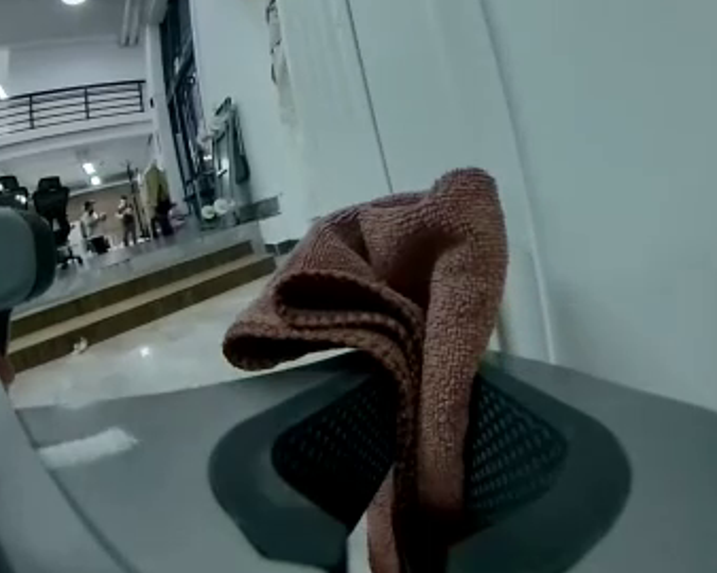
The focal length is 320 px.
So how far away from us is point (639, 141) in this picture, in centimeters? about 5.3 centimeters
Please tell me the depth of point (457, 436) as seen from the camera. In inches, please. about 3.6 inches
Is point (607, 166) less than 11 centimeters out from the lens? yes
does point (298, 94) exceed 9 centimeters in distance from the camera yes
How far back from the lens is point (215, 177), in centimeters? about 318.7 centimeters
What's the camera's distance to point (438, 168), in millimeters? about 97 millimeters
